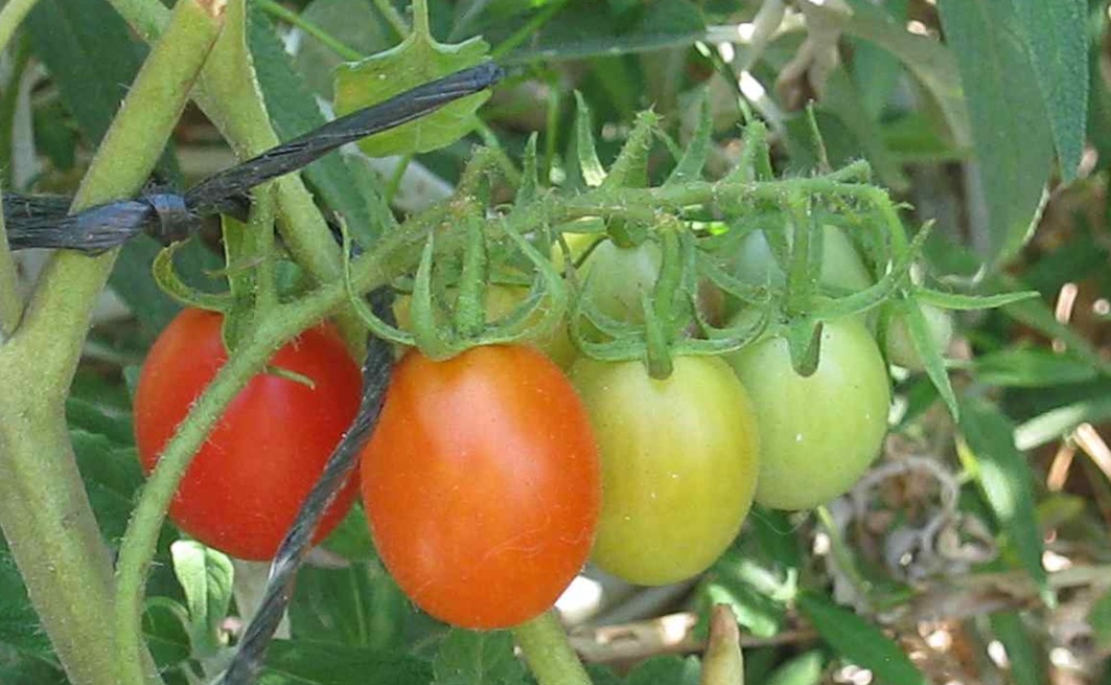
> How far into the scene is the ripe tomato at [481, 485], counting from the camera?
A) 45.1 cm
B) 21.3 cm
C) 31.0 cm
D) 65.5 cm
C
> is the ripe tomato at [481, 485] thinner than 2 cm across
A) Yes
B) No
B
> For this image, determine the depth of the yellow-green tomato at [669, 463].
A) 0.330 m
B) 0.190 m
A
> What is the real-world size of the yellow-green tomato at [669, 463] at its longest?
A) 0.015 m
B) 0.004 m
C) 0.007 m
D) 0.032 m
D
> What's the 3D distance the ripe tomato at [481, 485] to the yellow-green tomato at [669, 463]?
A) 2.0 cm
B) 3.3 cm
B
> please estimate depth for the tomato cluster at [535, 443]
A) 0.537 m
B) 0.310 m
B
